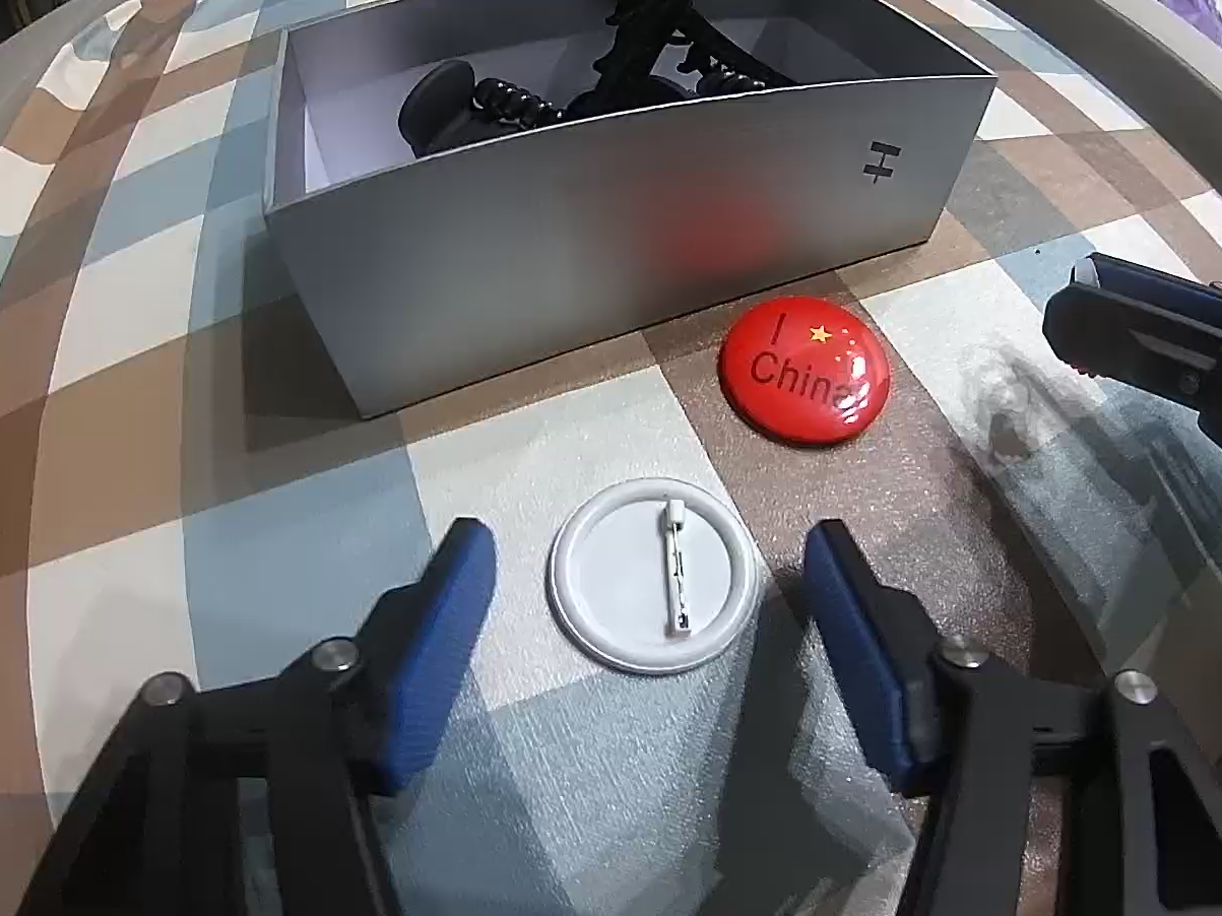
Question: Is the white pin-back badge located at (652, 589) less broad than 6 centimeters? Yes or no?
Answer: Yes

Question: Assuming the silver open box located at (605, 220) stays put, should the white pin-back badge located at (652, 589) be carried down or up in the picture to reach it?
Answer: Up

